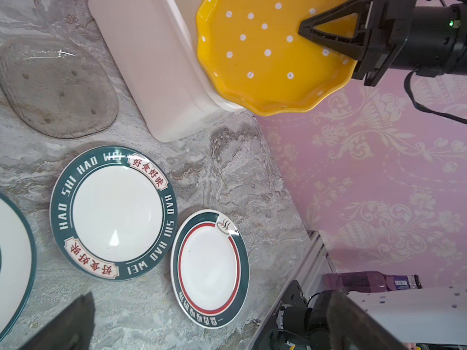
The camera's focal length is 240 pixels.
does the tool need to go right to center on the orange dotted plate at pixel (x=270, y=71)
yes

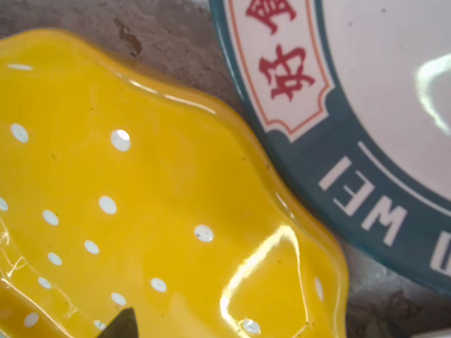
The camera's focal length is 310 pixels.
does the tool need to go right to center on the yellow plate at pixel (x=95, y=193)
no

